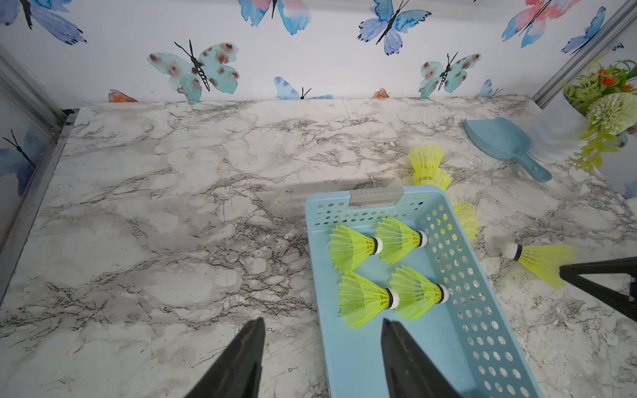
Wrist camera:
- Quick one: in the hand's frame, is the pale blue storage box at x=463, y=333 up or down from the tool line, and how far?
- 20.0cm down.
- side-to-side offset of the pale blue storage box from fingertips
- 19.4cm right.
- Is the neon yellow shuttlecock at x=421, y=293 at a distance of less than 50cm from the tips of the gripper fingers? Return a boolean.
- True
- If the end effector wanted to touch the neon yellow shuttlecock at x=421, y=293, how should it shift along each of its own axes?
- 13.4cm right; 14.9cm down; 15.4cm forward.
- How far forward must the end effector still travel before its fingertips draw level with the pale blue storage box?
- ~13.5cm.
